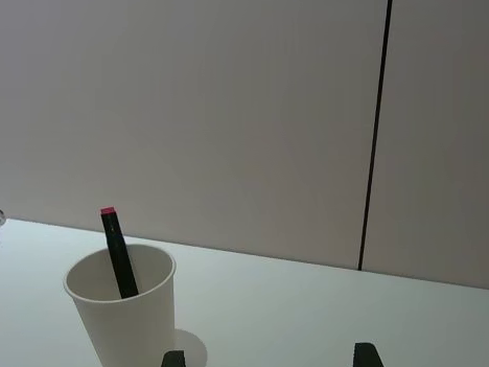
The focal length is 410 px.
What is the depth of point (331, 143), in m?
0.463
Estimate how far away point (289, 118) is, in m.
0.462
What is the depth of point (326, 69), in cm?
42.6
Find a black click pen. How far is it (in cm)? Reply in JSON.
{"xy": [118, 253], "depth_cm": 35.5}
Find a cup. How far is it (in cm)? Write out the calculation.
Position in the image: (130, 329)
Endpoints: (83, 319), (173, 319)
Size in the image = 173 - 83 = 90 px
Real size ≈ 7.2 cm
Distance from the camera = focal length × real size / size in the image = 410 × 7.2 / 90 = 32.8 cm
